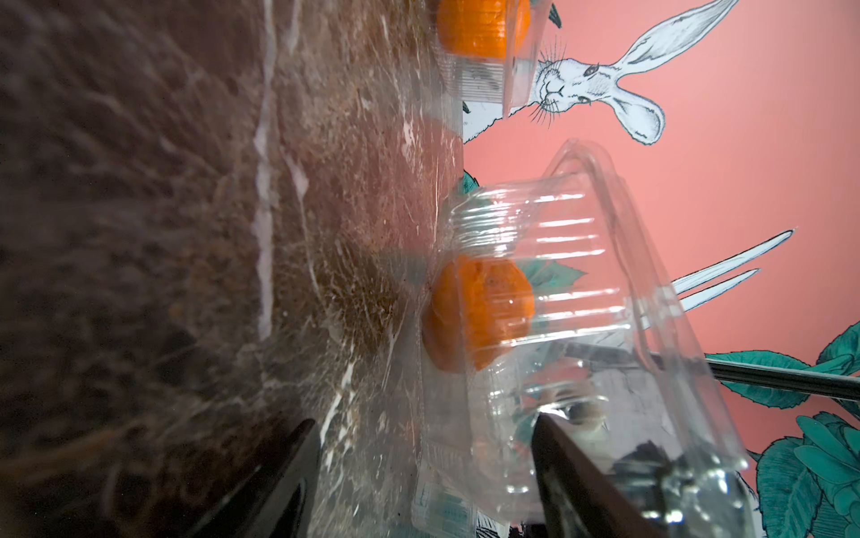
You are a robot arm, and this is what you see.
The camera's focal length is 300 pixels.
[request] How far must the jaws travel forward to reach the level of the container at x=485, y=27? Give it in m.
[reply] 0.205
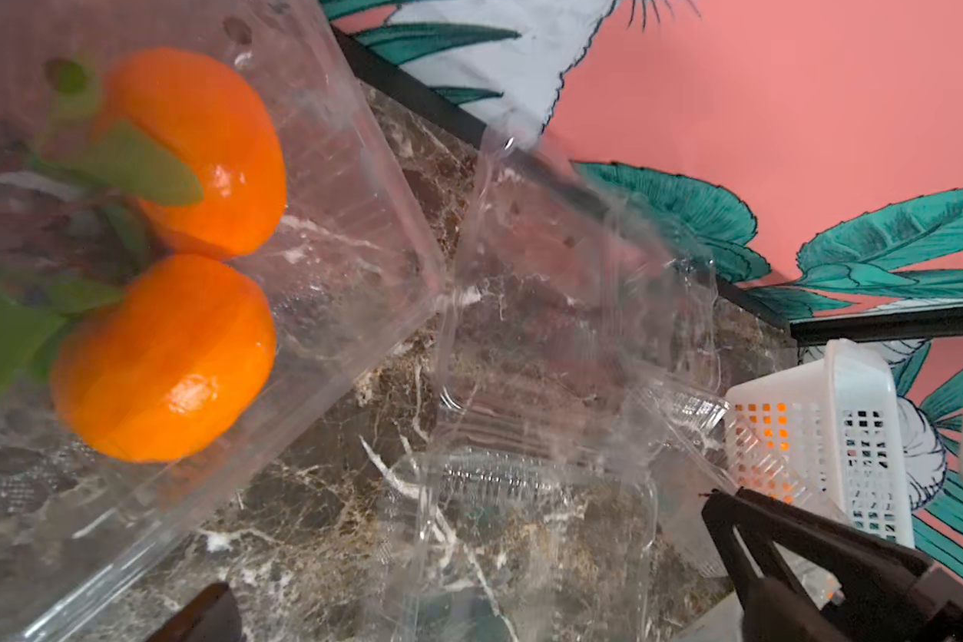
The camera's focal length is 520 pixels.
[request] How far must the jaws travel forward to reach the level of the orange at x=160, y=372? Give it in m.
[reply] 0.058
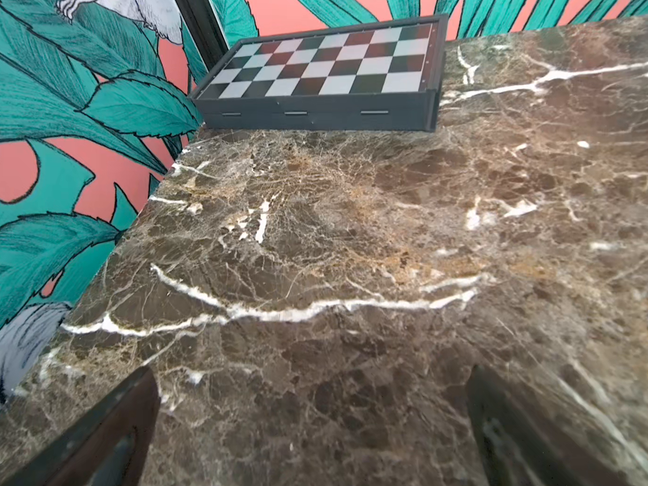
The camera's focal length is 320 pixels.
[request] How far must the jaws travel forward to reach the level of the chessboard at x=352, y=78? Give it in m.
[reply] 0.236
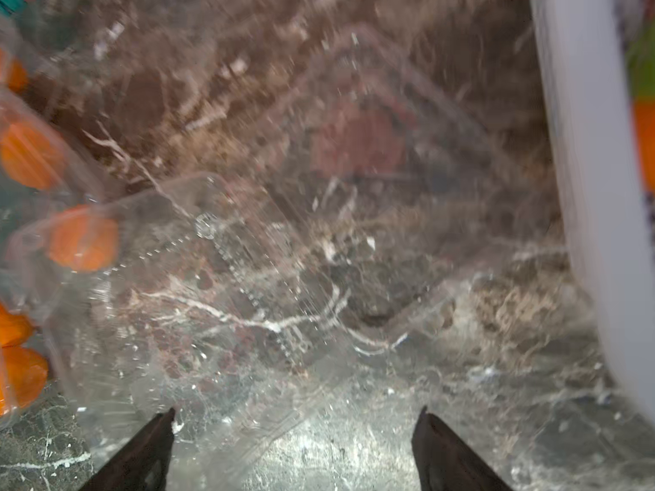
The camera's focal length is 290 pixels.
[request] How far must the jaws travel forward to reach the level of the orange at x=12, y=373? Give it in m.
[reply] 0.137
